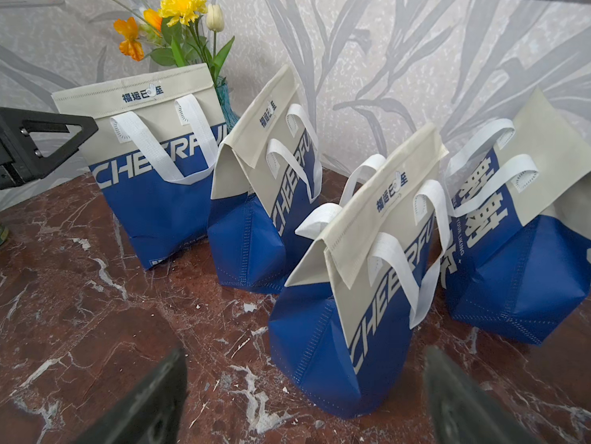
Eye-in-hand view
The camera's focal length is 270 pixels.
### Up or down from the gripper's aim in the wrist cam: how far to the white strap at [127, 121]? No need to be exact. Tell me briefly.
About 1 in up.

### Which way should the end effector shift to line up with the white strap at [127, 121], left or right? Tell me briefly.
Looks like left.

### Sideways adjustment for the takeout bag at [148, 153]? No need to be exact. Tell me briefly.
It comes to 8 in to the left.

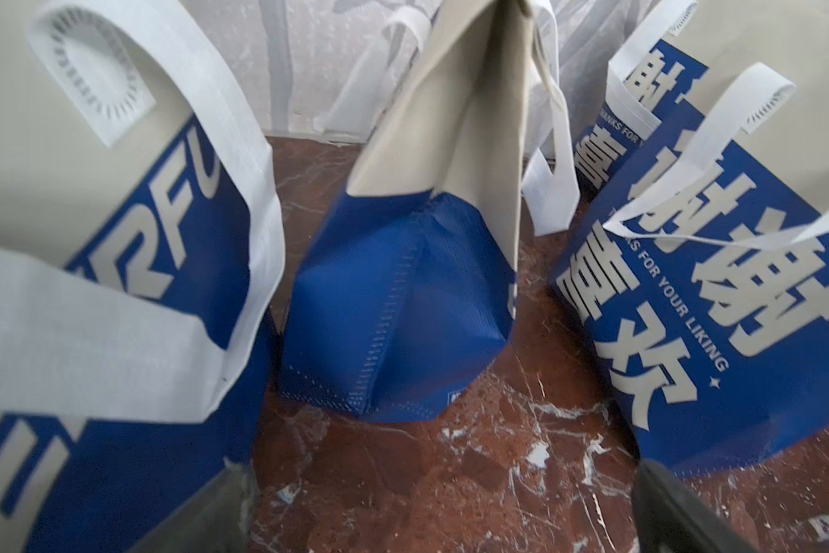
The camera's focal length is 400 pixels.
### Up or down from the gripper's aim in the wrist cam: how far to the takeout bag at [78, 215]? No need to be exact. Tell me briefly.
About 2 in up.

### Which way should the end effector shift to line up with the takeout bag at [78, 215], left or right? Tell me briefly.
Looks like left.

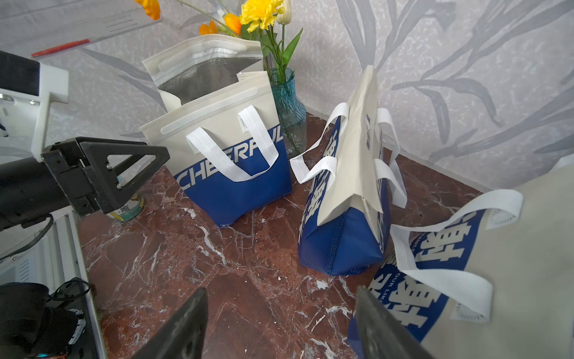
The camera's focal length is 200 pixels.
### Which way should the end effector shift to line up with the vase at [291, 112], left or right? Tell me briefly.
Looks like right.

